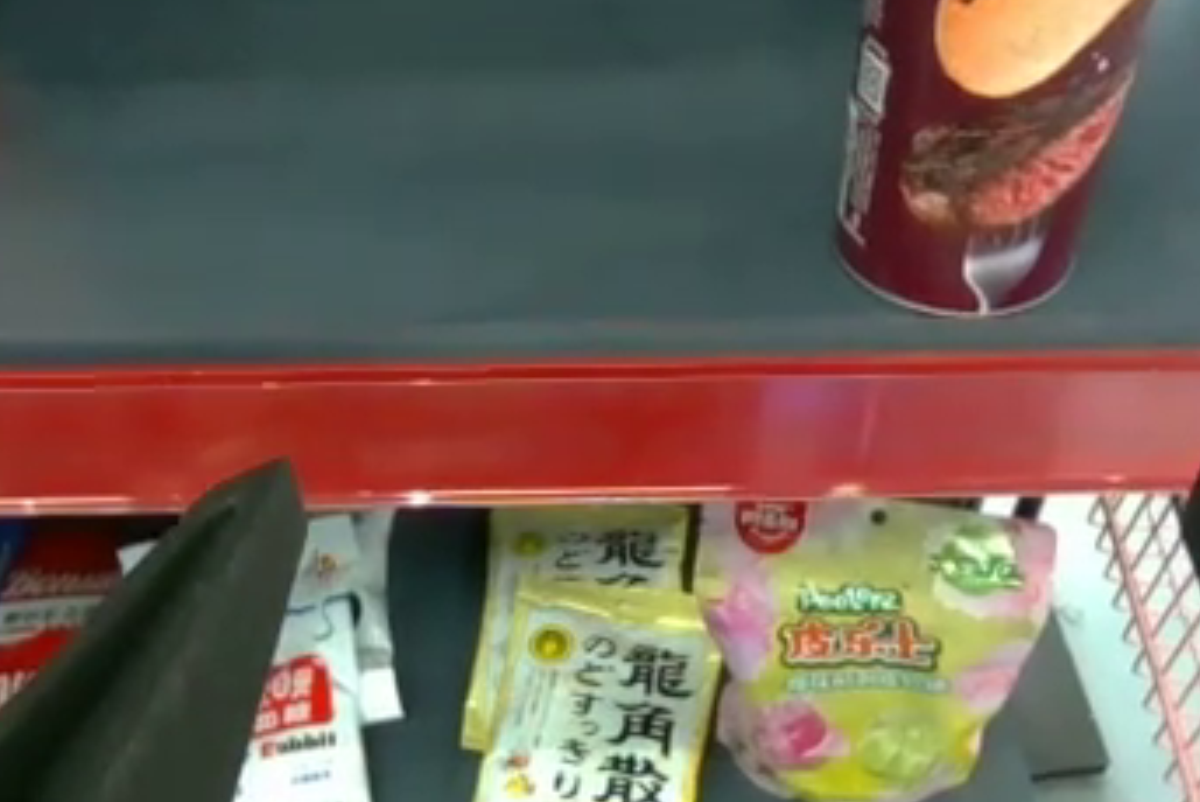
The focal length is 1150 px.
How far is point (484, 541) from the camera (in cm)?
78.6
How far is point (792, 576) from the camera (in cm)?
57.4
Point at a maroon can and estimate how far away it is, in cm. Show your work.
Pixel: (988, 103)
Opposite edges: (846, 106), (1119, 113)
Span in the image = √((1119 − 846)² + (113 − 106)²) = 273 px
Actual span ≈ 6.3 cm
Distance from the camera = focal length × actual span ÷ span in the image = 1150 × 6.3 ÷ 273 = 26.5 cm
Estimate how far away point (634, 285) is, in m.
0.316
